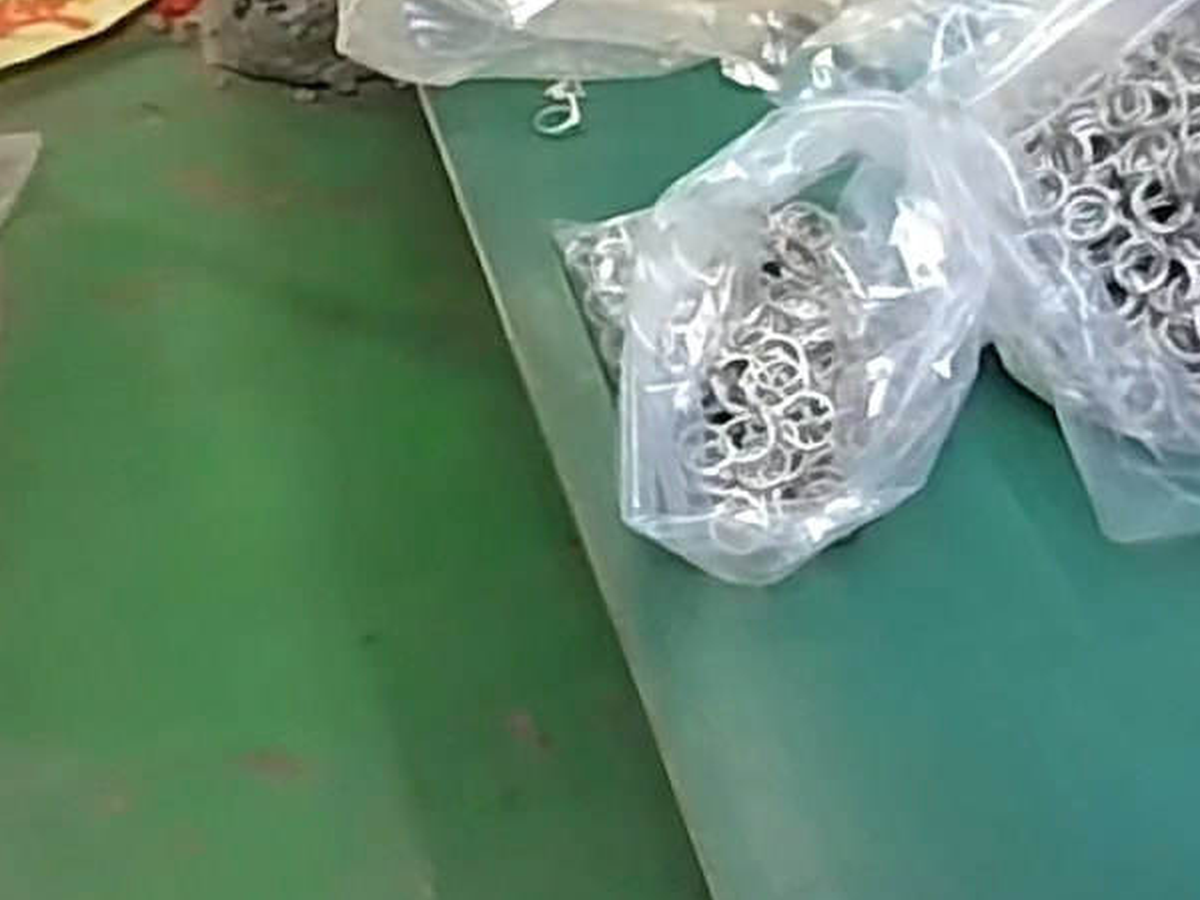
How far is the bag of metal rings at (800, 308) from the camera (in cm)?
48.6
